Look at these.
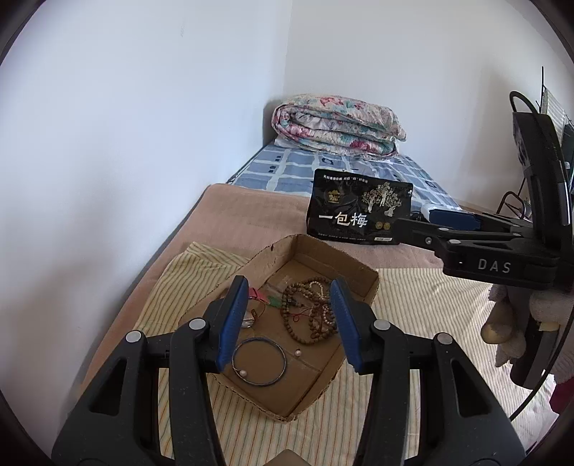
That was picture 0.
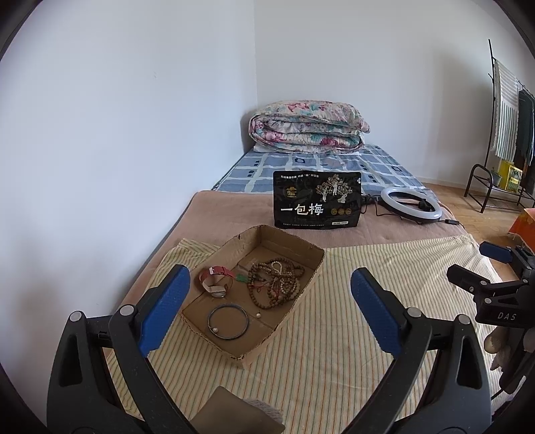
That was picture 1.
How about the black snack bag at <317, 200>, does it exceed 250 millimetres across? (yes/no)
No
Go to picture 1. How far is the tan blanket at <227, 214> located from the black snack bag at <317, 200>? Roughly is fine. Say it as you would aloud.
Two hundred sixty-four millimetres
